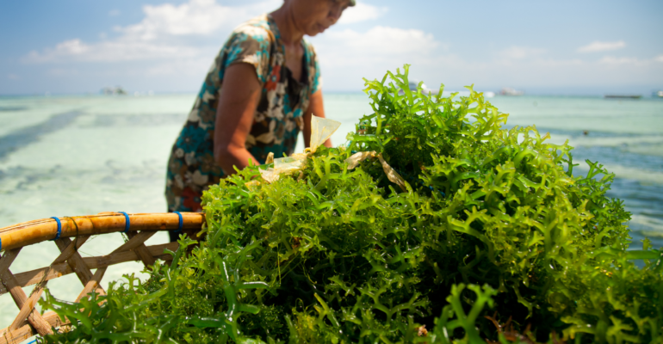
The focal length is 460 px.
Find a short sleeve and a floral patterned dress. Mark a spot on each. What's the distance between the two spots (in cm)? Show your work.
Short sleeve: at (250, 49), depth ≈ 144.0 cm
Floral patterned dress: at (265, 118), depth ≈ 166.3 cm
Offset across the image ≈ 19.2 cm
Depth offset = 166.3 − 144.0 = 22.3 cm
Total distance = √(offset across the image² + depth offset²) = √(19.2² + 22.3²) = 29.4 cm
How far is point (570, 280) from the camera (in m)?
0.69
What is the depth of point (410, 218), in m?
0.81
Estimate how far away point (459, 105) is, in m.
0.93
